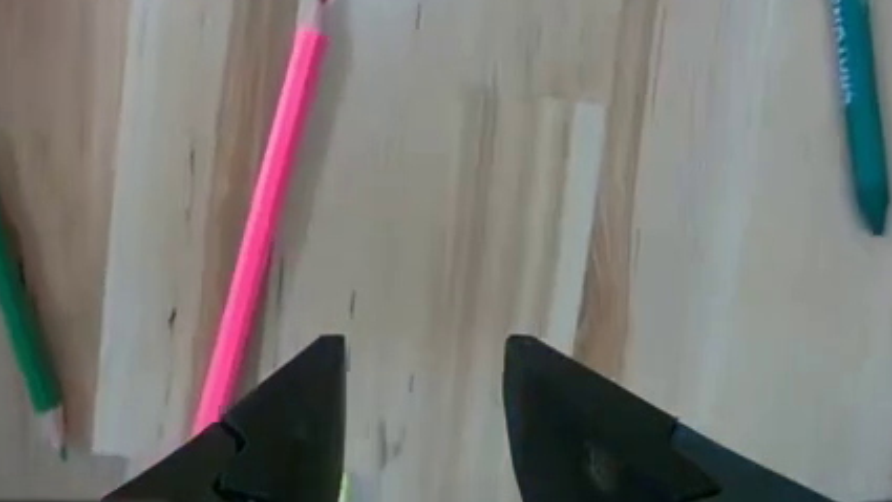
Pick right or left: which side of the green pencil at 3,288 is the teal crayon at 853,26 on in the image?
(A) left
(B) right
B
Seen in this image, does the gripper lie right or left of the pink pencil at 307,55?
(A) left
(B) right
B
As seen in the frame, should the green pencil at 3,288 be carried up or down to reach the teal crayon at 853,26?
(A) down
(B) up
B
